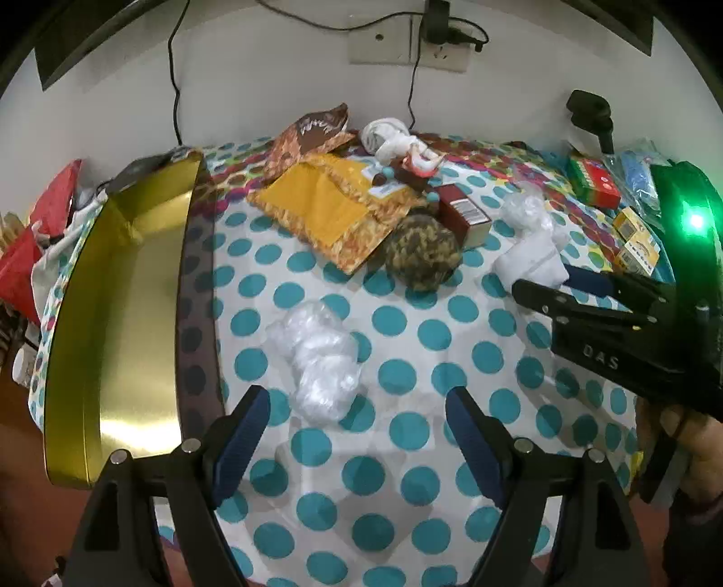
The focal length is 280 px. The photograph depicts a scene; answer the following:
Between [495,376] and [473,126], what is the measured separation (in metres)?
0.406

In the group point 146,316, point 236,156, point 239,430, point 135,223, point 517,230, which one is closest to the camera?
point 239,430

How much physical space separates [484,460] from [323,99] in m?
0.459

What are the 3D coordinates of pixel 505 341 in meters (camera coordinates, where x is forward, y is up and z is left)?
(0.182, -0.022, -0.109)

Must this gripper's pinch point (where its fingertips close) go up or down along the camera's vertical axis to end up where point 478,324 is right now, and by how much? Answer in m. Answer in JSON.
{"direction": "up", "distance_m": 0.025}

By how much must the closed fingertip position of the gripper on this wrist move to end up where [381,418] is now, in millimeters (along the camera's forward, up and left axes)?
(28, -30, -15)

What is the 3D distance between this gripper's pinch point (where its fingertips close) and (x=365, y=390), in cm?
4.1

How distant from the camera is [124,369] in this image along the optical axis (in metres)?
0.169

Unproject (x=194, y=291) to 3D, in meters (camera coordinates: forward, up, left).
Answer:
(0.170, 0.014, 0.113)

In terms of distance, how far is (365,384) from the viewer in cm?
17.1

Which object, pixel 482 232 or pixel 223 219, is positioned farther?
pixel 223 219

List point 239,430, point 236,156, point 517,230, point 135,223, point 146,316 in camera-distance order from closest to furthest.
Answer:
point 239,430
point 146,316
point 517,230
point 135,223
point 236,156

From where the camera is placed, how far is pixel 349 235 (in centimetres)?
19.9

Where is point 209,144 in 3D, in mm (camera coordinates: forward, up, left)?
(374, 296, 261)

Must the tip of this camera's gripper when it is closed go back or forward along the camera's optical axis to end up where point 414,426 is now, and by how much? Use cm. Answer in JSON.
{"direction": "forward", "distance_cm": 2.5}

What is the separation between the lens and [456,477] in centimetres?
13.7

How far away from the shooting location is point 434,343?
0.184 metres

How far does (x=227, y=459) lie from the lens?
70 mm

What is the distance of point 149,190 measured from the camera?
257mm

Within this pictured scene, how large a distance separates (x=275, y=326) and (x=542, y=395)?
190mm

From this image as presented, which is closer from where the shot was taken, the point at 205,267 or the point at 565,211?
the point at 205,267

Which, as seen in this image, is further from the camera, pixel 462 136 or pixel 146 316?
pixel 462 136

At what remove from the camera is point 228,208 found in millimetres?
271

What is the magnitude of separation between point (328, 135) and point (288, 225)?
0.409 feet

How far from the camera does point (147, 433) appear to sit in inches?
5.67

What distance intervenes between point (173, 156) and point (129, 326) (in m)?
0.359

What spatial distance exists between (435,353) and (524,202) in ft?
0.596
